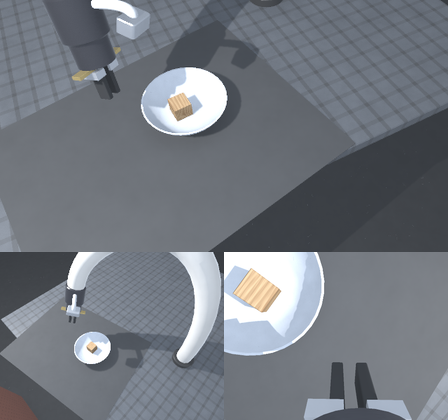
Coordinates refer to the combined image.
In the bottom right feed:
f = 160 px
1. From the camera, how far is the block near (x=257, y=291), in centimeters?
17.4 cm or so.
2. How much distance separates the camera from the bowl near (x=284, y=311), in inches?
8.5 in from the camera.
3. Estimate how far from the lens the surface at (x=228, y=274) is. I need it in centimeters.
19.4 cm.
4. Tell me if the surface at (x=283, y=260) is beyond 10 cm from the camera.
yes
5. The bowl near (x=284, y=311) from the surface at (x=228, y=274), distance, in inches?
Just about 3.0 in.
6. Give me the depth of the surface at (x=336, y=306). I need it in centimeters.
Close to 23.6 cm.
